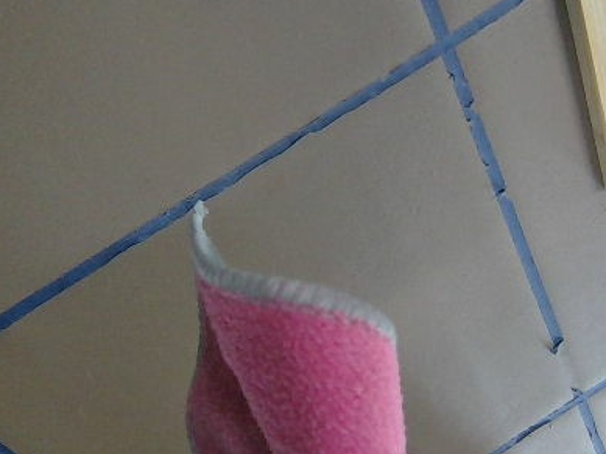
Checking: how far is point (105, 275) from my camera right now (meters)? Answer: 0.465 m
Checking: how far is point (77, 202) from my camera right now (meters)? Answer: 0.438 m
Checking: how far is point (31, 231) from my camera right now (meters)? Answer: 0.438 m
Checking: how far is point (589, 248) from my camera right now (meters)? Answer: 0.587 m
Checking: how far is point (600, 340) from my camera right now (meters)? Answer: 0.646 m
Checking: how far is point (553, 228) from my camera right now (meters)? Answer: 0.565 m
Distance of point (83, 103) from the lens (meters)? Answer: 0.413 m
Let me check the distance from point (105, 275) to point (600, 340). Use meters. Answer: 0.442 m
